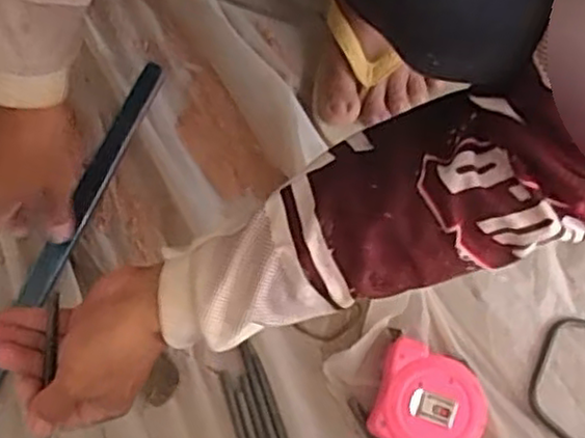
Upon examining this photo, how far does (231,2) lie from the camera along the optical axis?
0.683 meters

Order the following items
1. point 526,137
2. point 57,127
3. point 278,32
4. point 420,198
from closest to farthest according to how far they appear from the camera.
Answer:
point 526,137
point 420,198
point 57,127
point 278,32

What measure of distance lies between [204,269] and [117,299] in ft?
0.188

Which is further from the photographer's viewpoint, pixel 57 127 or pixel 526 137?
pixel 57 127

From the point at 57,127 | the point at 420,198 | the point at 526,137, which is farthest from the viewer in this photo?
the point at 57,127

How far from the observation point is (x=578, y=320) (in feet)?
2.054

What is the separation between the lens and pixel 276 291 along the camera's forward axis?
39.9 cm

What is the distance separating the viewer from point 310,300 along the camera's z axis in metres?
0.408

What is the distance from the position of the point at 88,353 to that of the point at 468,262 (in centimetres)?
21.8

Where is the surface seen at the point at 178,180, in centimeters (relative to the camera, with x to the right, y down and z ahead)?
(-10.4, -3.5, 63.8)

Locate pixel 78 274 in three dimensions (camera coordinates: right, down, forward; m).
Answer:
(-0.183, 0.047, 0.592)

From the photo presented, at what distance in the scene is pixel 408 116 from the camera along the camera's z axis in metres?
0.422

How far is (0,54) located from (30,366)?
8.49 inches

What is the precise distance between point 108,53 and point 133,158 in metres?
0.109

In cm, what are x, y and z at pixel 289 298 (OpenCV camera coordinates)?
(-0.2, 4.5, 40.3)

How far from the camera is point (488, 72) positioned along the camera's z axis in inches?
13.05

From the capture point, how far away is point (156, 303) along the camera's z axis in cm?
40.8

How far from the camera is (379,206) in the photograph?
389 millimetres

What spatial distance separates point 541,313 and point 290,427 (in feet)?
0.775

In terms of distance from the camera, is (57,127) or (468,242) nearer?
(468,242)

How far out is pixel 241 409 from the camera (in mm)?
581

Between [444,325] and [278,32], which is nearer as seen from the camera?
[444,325]

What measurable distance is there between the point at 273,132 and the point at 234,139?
0.036 metres
